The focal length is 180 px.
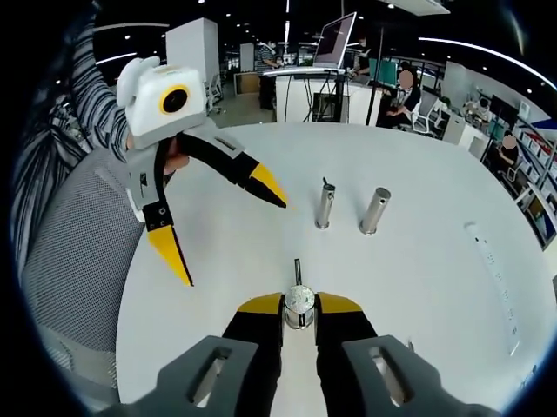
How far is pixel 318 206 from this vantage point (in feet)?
0.858

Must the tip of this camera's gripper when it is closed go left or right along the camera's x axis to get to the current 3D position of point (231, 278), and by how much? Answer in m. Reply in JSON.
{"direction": "left", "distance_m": 0.067}

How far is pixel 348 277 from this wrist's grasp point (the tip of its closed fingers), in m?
0.086

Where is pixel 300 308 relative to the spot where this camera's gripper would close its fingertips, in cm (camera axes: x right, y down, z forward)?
(0.3, -0.1, -2.1)

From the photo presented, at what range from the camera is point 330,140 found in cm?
42.4

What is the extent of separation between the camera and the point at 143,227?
0.244 m

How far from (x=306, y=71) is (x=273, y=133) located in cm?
24.4

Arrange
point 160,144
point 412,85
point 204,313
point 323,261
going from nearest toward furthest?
1. point 160,144
2. point 204,313
3. point 323,261
4. point 412,85

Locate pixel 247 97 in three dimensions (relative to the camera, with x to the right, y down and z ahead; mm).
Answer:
(-1150, -3106, 4185)

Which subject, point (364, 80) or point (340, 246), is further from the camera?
point (364, 80)

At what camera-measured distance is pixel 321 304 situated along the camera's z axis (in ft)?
0.311

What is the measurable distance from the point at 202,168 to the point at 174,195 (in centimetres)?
8.8

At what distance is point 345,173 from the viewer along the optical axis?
1.058 ft

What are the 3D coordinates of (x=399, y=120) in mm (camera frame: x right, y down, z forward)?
(1353, -1148, 1786)

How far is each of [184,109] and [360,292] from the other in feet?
0.809

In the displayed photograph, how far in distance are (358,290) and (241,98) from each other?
5.229m

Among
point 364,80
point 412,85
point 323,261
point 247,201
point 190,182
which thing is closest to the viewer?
point 323,261

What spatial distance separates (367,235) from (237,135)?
0.400 meters

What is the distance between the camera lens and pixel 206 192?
283 mm

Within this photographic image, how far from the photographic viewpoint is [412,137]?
50.8 centimetres

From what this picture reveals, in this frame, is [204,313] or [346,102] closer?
[204,313]

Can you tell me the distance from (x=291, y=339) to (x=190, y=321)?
0.105 metres

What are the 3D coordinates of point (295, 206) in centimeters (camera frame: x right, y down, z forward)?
(0.8, -0.9, 26.1)

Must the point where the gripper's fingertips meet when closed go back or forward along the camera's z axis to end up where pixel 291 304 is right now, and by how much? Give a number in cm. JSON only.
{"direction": "back", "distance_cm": 2.0}

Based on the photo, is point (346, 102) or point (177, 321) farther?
point (346, 102)

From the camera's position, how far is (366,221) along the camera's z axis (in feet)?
0.710

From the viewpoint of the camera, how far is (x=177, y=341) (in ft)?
0.413
